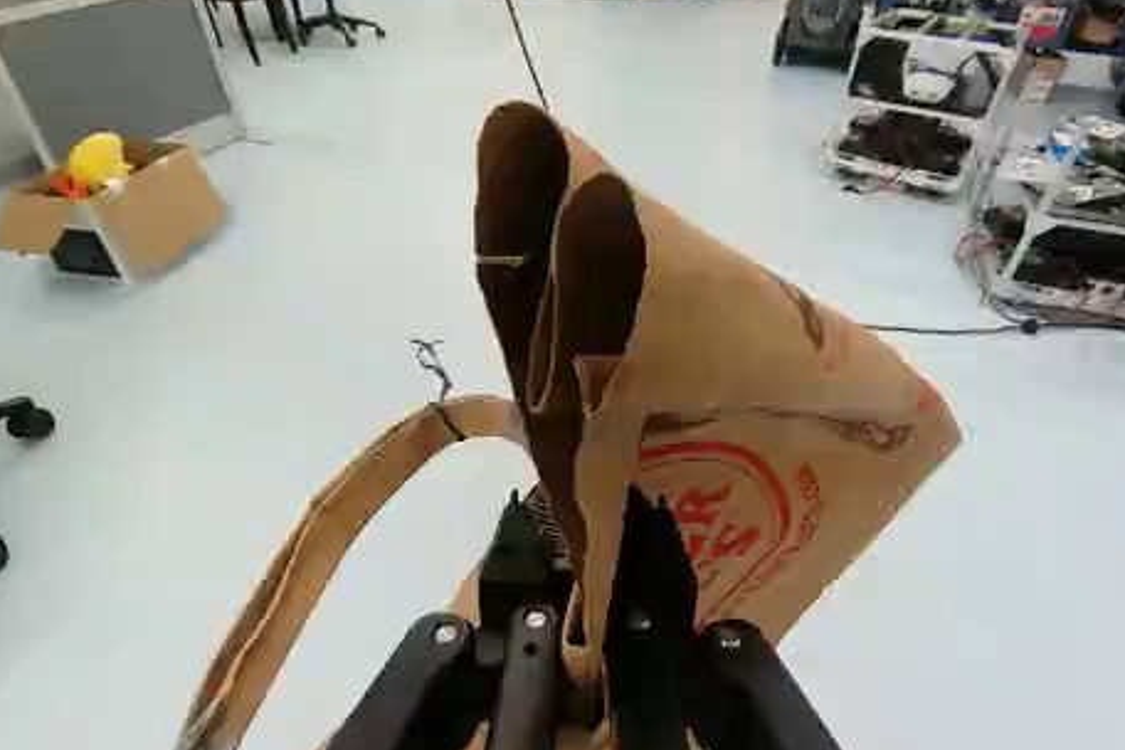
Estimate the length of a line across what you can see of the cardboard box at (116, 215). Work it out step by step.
Real span ≈ 54.6 cm
Opposite edges: (33, 253), (205, 177)
Apparent span = √((205 − 33)² + (253 − 177)²) = 188 px
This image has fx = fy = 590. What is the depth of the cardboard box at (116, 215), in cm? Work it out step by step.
Depth = focal length × real span ÷ apparent span = 590 × 54.6 ÷ 188 = 171.4 cm
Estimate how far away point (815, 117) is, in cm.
330.0
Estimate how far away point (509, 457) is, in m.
1.36
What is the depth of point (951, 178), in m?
2.40
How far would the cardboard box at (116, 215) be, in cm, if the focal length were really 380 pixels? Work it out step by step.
Depth = focal length × real span ÷ apparent span = 380 × 54.6 ÷ 188 = 110.4 cm
